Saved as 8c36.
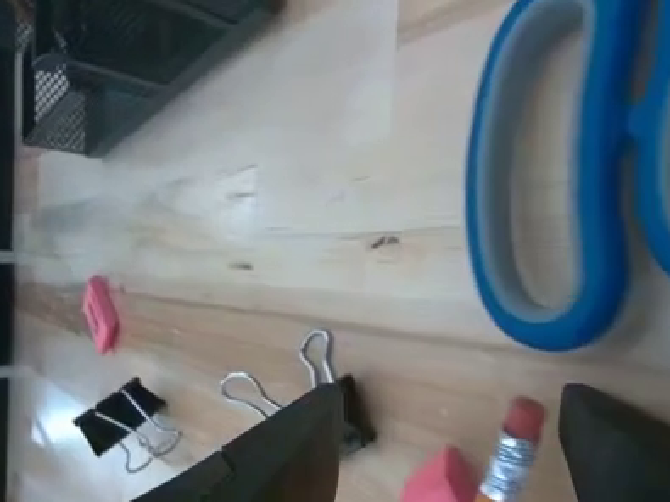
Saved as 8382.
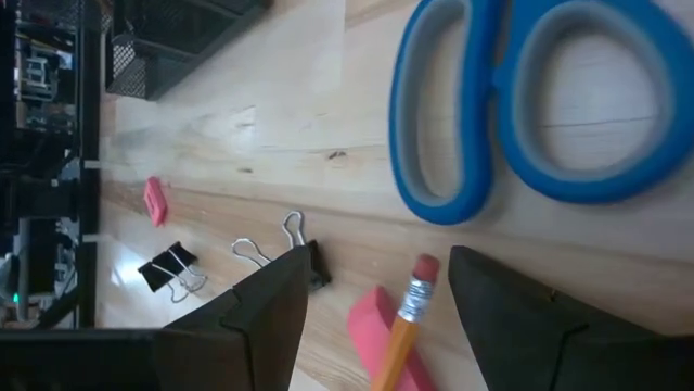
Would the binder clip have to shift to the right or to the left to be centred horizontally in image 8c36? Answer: right
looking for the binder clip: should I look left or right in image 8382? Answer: left
